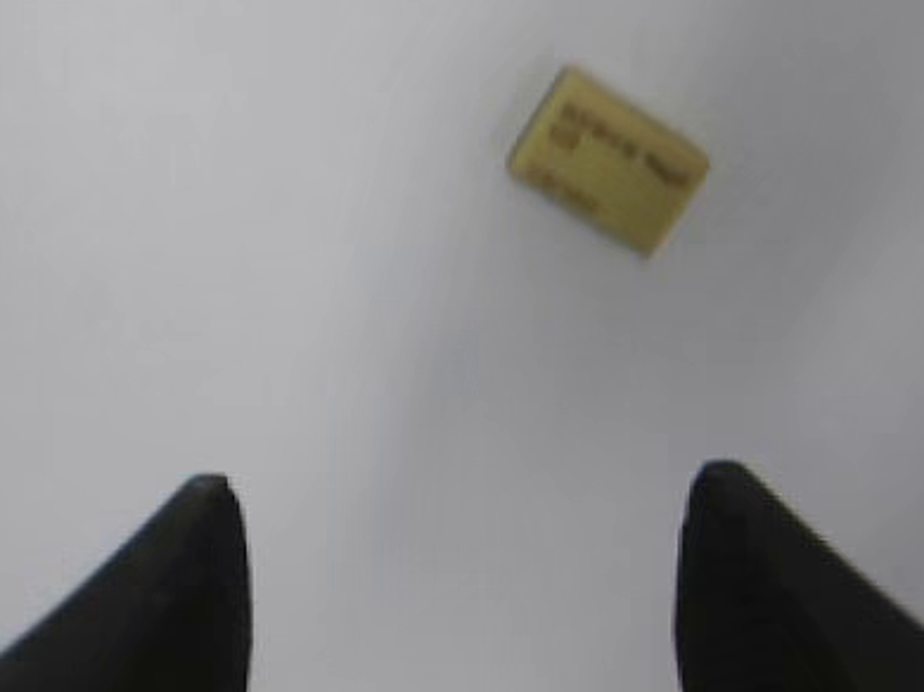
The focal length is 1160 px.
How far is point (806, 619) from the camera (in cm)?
8.9
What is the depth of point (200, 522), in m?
0.104
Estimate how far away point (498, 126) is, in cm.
21.9
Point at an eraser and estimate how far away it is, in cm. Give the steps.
Pixel: (607, 159)
Edges: (534, 114), (683, 211)
Size in pixels = sqrt((683 - 534)**2 + (211 - 114)**2) = 178 px
Actual size ~ 3.3 cm
Depth = focal length * actual size / size in pixels = 1160 * 3.3 / 178 = 21.5 cm
